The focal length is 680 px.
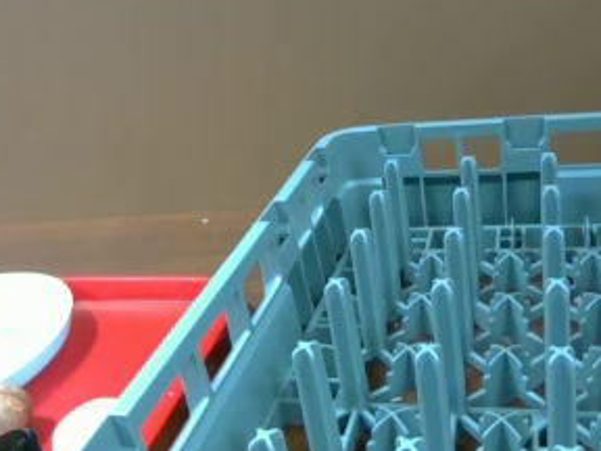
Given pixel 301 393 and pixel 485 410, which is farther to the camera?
pixel 485 410

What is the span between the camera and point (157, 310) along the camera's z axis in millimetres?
523

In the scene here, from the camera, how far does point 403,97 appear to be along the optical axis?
23.43 inches

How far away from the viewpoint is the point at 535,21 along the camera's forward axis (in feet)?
1.777

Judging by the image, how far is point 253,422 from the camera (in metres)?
0.353

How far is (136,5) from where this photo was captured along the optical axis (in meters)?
0.618

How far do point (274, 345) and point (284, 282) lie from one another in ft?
0.136

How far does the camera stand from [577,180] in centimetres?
47.8

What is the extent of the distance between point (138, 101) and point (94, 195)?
4.69 inches

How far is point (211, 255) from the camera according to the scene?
599mm

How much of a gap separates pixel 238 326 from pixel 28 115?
441 millimetres

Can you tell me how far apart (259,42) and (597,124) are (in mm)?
299

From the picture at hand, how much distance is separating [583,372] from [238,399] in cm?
18.0

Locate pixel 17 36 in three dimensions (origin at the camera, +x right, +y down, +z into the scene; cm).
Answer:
(-26.2, -17.7, 65.9)

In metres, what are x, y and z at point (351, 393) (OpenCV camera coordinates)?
(0.028, 0.089, 0.360)

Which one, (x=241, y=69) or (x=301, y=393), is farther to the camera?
(x=241, y=69)

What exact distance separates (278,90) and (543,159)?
0.262 m

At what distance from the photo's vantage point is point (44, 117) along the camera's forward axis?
69.1 cm

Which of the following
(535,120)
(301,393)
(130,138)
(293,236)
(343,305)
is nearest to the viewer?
(301,393)

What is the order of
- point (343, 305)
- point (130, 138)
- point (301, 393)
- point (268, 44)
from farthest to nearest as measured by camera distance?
point (130, 138) → point (268, 44) → point (343, 305) → point (301, 393)

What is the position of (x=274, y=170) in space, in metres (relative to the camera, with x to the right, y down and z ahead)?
(-0.022, -0.053, 0.656)

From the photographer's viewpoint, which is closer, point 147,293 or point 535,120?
point 535,120

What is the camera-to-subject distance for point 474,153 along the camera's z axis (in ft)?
1.661
